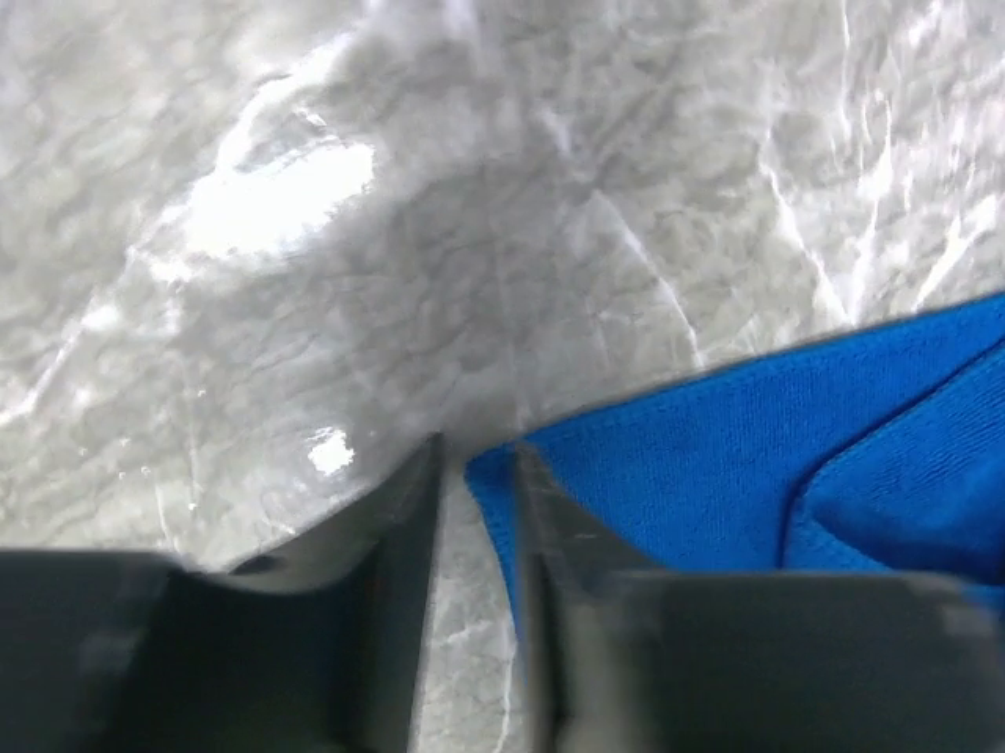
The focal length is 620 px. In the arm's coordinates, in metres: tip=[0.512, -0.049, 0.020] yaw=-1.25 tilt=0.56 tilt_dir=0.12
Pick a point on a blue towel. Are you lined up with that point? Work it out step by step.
Blue towel: at (845, 454)
Going straight down, the gripper lands at: (474, 445)
Gap right in the picture ≈ 0.099 m
Gap up in the picture ≈ -0.006 m
Picture right, in the arm's axes = (cos(yaw), sin(yaw)) = (cos(-1.25), sin(-1.25)) = (0.315, -0.949)
Picture up, in the arm's axes = (-sin(yaw), cos(yaw)) = (0.949, 0.315)
Move = gap right * picture right + gap up * picture up = 0.099 * (0.315, -0.949) + (-0.006) * (0.949, 0.315) = (0.025, -0.096) m
New position = tip + move = (0.512, -0.049) + (0.025, -0.096) = (0.537, -0.145) m
Length of the move = sqrt(0.025^2 + (-0.096)^2) = 0.099 m
Lined up (within 0.02 m)? 0.099 >= 0.02, so no
